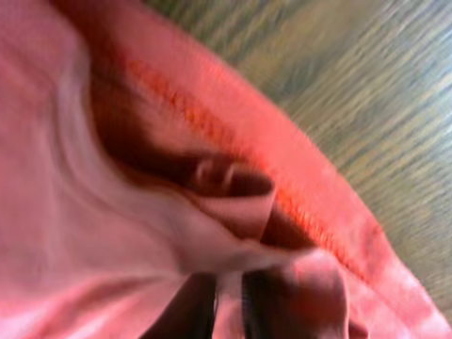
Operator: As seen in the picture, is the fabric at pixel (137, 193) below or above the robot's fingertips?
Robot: Above.
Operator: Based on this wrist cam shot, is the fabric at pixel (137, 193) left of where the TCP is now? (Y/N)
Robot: Y.
